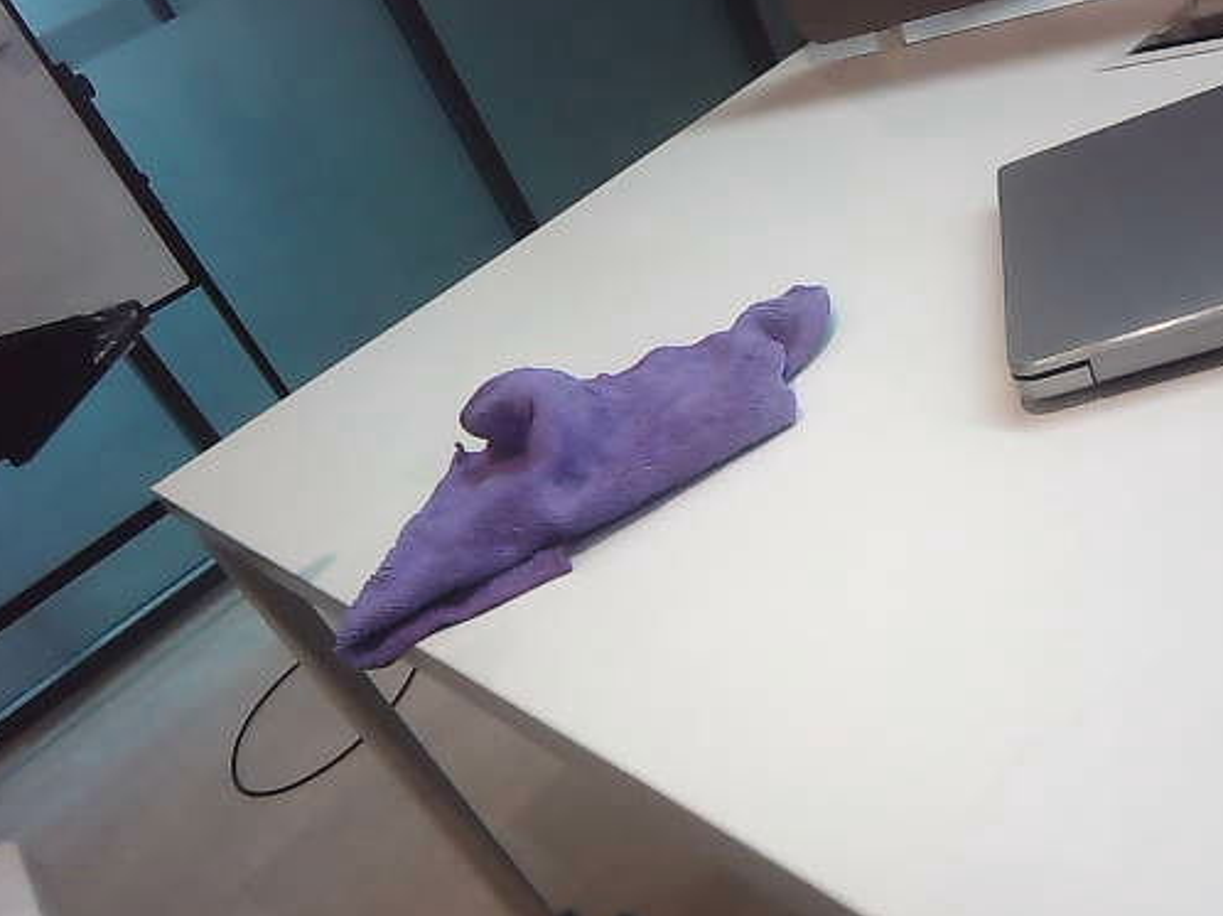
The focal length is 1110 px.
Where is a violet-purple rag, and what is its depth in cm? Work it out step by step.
Position in the image: (583, 450)
Opposite edges: (364, 584), (817, 286)
Size in pixels = √((817 − 364)² + (584 − 286)²) = 542 px
Real size ≈ 25.9 cm
Depth = focal length × real size / size in pixels = 1110 × 25.9 / 542 = 53.0 cm
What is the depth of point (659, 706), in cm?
36.2
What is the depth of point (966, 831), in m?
0.270
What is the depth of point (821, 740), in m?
0.316
